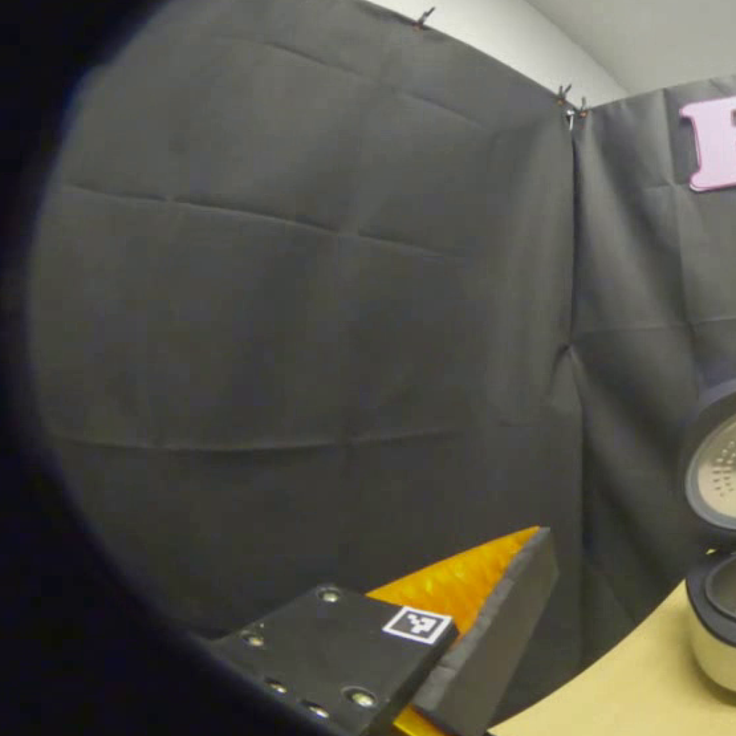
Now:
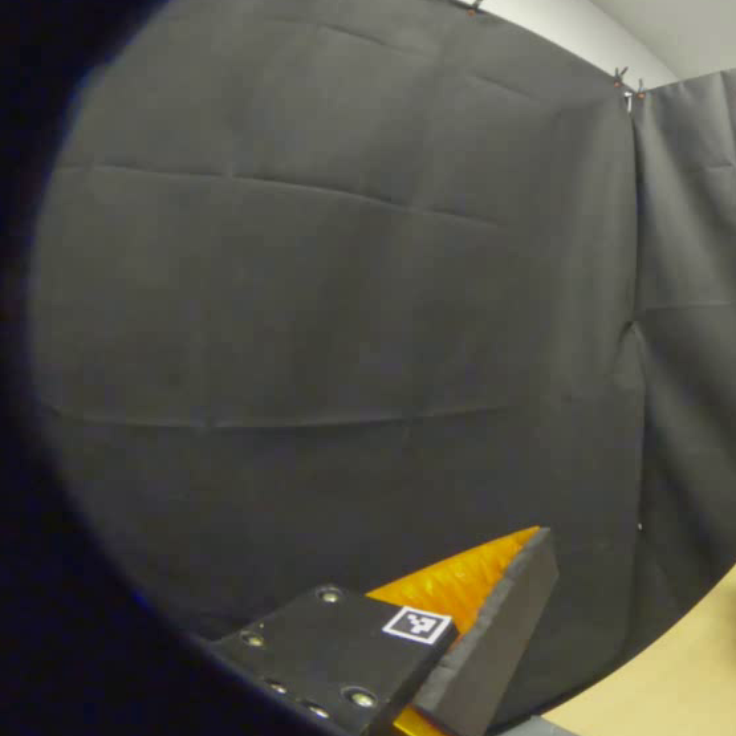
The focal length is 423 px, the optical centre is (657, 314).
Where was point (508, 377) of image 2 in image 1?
[442, 402]
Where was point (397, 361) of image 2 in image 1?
[331, 387]
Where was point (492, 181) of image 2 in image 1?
[426, 204]
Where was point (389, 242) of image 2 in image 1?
[322, 267]
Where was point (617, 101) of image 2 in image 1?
[558, 120]
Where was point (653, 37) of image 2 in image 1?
[605, 53]
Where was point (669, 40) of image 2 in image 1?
[621, 55]
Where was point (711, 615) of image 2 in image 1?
[651, 638]
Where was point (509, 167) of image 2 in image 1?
[444, 190]
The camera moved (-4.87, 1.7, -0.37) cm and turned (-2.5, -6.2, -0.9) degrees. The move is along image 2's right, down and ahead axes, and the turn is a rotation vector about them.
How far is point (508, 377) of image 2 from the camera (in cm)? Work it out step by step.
In image 1: (442, 402)
Lens distortion: too large to triangulate
Depth by eye ≈ 79.6 cm
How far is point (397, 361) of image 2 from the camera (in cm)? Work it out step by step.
In image 1: (331, 387)
Lens distortion: too large to triangulate
Depth by eye ≈ 60.6 cm
